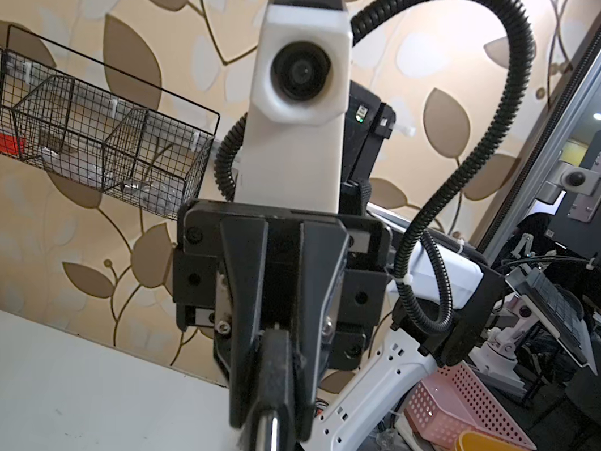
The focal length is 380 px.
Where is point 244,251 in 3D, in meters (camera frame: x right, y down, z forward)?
(-0.022, 0.010, 0.142)

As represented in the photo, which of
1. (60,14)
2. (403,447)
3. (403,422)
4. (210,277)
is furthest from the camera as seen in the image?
(403,422)

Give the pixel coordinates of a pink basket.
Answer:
(464, 407)

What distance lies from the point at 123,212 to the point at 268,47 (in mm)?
656

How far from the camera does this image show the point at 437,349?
47.2cm

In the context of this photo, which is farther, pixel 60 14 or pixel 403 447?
pixel 403 447

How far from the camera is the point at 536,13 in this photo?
0.671 meters

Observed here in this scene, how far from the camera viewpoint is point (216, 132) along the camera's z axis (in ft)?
2.168

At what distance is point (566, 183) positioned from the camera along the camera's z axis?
2.310 feet

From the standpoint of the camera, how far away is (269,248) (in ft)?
0.536

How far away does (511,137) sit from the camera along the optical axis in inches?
28.25

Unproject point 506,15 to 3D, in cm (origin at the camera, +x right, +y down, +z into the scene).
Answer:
(8.4, -8.0, 17.5)

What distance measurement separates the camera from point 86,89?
617 mm

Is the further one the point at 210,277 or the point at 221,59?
the point at 221,59

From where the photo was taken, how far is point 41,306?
29.04 inches

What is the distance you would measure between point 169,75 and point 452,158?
511 millimetres

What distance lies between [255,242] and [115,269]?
0.693 meters

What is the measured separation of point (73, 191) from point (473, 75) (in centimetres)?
73.7
